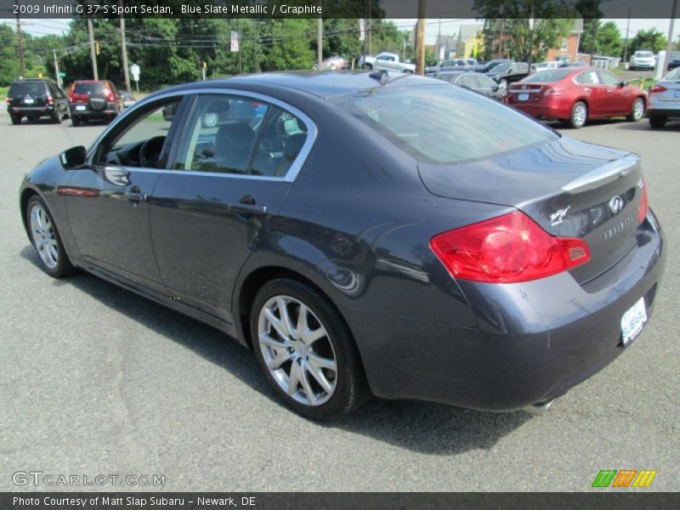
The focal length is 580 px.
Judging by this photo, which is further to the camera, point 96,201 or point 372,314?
point 96,201

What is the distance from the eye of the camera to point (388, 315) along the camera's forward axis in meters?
2.36

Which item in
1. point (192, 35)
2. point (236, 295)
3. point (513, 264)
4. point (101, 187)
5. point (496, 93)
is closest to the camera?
point (513, 264)

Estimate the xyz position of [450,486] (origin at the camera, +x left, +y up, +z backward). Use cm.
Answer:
(-45, -96, -238)

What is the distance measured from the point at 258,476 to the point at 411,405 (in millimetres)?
888

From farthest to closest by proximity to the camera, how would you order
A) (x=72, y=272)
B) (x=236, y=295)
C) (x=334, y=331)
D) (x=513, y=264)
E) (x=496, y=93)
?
(x=496, y=93), (x=72, y=272), (x=236, y=295), (x=334, y=331), (x=513, y=264)

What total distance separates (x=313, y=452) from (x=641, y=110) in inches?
683

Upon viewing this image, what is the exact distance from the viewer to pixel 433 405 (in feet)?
9.77

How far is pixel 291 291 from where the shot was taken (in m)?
2.72

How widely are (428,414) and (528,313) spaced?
3.27 feet

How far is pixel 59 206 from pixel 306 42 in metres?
72.0

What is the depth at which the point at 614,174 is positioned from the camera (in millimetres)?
2576

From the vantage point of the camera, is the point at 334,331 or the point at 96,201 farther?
the point at 96,201

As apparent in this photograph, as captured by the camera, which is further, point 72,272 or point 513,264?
point 72,272

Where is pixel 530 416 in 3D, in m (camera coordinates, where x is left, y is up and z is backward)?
(-0.94, -0.79, -2.84)

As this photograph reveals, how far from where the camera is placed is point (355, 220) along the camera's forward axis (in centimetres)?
246

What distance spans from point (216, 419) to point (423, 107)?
196 centimetres

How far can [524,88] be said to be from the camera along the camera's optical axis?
603 inches

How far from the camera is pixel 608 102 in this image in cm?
1565

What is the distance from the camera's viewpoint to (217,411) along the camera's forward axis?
2.98 m

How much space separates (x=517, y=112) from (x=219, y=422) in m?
2.49

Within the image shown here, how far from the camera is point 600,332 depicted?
2342mm

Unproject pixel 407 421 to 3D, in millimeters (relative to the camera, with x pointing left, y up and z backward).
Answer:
(-333, -819, -2848)
